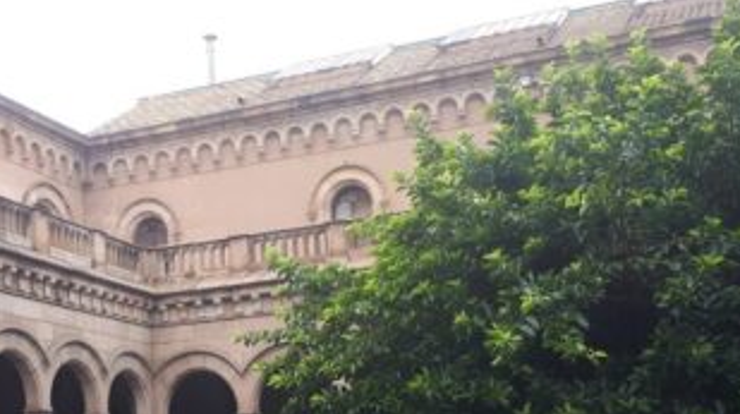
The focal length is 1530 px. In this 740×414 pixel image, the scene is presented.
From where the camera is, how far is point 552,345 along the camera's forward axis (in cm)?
1482

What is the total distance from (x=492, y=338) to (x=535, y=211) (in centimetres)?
155

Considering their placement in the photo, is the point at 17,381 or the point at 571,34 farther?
the point at 571,34

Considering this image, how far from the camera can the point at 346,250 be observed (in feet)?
91.5

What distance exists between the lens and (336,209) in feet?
106

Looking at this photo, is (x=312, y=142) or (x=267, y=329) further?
(x=312, y=142)

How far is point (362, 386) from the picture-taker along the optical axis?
17550 mm

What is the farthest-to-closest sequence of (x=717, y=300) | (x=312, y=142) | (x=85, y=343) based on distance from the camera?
(x=312, y=142) > (x=85, y=343) > (x=717, y=300)

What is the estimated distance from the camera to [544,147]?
16.4 m

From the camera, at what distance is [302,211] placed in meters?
32.2

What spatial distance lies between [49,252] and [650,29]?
12.4 m

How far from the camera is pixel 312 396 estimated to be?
18612mm

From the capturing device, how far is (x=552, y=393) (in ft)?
50.4

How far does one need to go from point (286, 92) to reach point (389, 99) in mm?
4291

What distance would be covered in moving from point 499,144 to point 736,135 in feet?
8.70

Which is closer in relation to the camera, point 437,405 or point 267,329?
point 437,405

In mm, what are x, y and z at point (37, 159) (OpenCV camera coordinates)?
(-7057, -1024, 32103)

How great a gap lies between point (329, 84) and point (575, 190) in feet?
66.0

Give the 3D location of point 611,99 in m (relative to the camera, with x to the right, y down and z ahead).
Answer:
(2.66, -1.19, 17.38)

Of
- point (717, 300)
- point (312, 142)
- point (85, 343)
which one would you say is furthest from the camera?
point (312, 142)

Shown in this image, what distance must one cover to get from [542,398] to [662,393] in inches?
44.7

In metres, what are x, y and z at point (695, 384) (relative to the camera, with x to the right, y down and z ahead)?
(3.09, 1.69, 15.03)

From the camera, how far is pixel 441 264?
1667 centimetres
